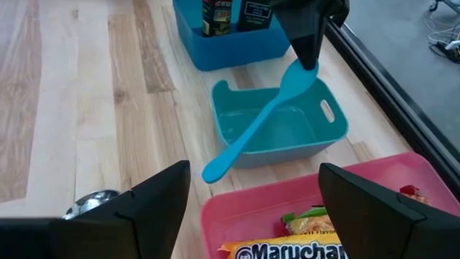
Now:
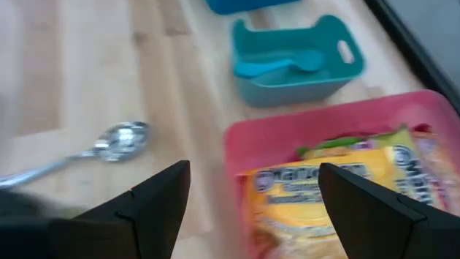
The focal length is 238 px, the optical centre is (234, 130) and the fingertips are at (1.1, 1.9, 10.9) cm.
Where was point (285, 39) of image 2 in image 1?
[269, 97]
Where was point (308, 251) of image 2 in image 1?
out of view
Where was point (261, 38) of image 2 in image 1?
[244, 97]
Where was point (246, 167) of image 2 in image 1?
[228, 238]
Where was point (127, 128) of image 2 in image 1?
[97, 198]
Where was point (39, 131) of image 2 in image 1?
out of view
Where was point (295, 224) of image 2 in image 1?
out of view
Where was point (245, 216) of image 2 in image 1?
out of view
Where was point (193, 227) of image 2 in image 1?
out of view
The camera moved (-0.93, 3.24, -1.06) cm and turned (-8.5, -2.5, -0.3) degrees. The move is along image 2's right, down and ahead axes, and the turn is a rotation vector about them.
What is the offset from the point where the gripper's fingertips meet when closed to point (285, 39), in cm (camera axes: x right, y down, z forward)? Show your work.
Match in image 1: (269, 97)
Lens distortion: small
Corrected for the turn = (269, 97) rotated by (8.5, 2.5, 0.3) degrees = (281, 60)
Shift in y = 60 - 39 = 21 px
Pixels from centre = 60 - 130 = -70 px
Depth = (focal length * move down - pixels from centre * move ahead) / shift = (238 * 3.24 - (-70) * (-1.06)) / 21 = (771.12 - 74.2) / 21 = 696.92 / 21 = 33.2 cm
Right of the camera = (x - centre x) * depth / focal length = (285 - 234) * 33.2 / 238 = 7.1 cm
Down from the camera = (y - centre y) * depth / focal length = (39 - 130) * 33.2 / 238 = -12.7 cm
From the fingertips = (right, down, depth) - fingertips = (7.1, -12.7, 33.2) - (1.1, 1.9, 10.9) = (6.0, -14.6, 22.3) cm
Would the fingertips close on that exact spot? no
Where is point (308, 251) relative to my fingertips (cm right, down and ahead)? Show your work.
Match in image 1: out of view, so can't triangulate
Estimated depth ~ 18.5 cm
Right of the camera = (x - centre x) * depth / focal length = (308 - 234) * 18.5 / 238 = 5.8 cm
Down from the camera = (y - centre y) * depth / focal length = (251 - 130) * 18.5 / 238 = 9.4 cm
From the fingertips = (right, down, depth) - fingertips = (5.8, 9.4, 18.5) - (1.1, 1.9, 10.9) = (4.7, 7.5, 7.6) cm
Would the fingertips close on that exact spot? no
